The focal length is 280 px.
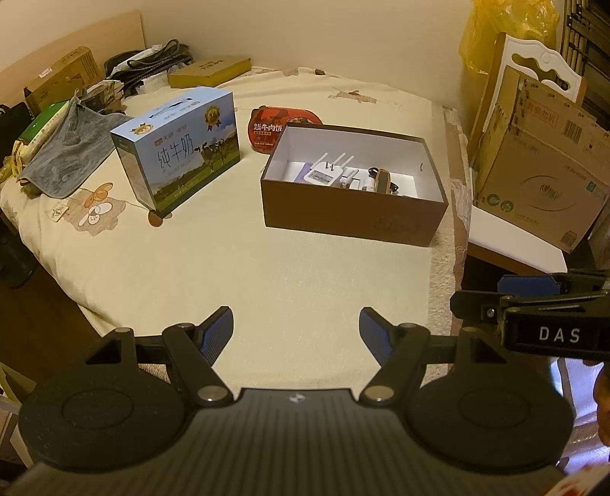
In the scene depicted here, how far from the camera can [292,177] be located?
693 millimetres

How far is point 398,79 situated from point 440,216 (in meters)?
0.972

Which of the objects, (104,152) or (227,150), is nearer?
(227,150)

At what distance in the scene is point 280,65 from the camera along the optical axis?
4.306ft

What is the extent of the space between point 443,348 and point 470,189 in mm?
756

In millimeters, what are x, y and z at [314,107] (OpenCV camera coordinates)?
(68, -507, 989)

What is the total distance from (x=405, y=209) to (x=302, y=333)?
0.281 m

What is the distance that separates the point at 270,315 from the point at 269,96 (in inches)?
37.40

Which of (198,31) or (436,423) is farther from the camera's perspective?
(198,31)

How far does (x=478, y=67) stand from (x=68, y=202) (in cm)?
148.0

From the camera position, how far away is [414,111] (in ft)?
3.286

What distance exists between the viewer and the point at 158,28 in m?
1.340

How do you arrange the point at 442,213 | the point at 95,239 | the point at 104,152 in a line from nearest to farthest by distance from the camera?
the point at 442,213 < the point at 95,239 < the point at 104,152

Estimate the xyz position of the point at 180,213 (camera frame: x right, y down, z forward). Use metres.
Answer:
(-0.264, -0.067, 0.614)

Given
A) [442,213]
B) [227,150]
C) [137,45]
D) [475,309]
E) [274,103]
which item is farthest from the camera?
[137,45]

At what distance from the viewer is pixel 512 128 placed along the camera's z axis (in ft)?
1.675

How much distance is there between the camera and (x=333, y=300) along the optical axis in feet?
1.560

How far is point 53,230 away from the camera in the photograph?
1.916 ft

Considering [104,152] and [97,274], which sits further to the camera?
[104,152]

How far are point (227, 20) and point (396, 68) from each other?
3.111 feet

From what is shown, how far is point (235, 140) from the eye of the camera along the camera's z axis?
2.272ft

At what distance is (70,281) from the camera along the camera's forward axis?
492mm

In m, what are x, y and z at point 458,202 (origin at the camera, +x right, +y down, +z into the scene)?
(0.414, -0.102, 0.638)
